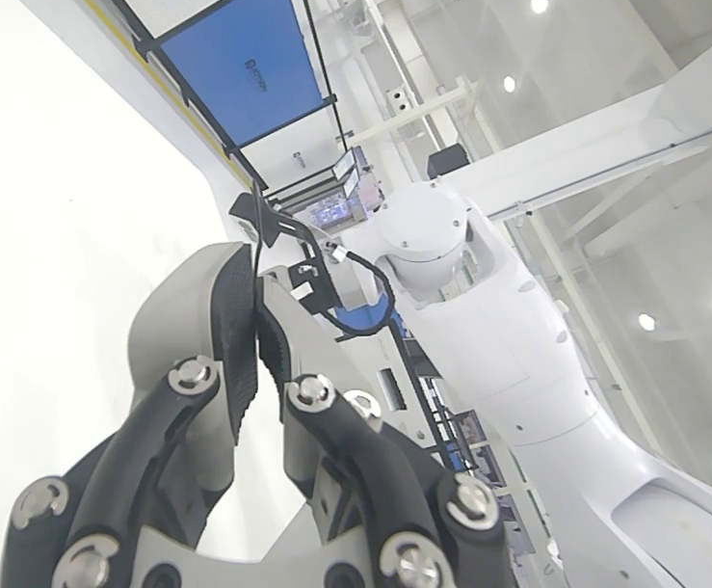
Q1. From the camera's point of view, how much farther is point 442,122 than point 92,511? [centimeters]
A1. 460.1

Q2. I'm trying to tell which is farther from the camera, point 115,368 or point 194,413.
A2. point 115,368

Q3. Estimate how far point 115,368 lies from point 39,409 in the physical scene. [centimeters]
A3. 8.8

